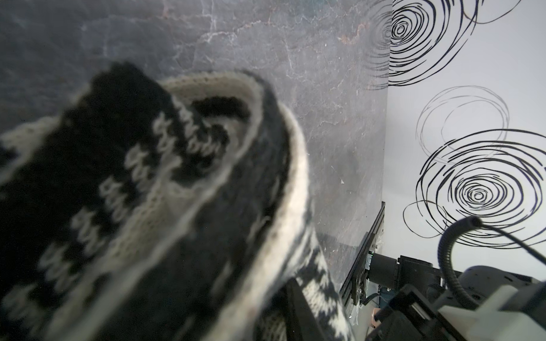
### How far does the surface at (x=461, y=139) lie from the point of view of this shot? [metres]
Roughly 0.574 metres.

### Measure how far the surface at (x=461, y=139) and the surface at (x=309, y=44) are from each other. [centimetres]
I'd say 62.6 centimetres.

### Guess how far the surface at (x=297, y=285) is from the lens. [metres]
Roughly 0.077 metres from the viewpoint.

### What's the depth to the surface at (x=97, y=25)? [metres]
I'd estimate 0.071 metres.

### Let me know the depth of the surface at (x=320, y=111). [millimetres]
I'd estimate 230 millimetres.

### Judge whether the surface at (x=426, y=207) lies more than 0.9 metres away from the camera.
No

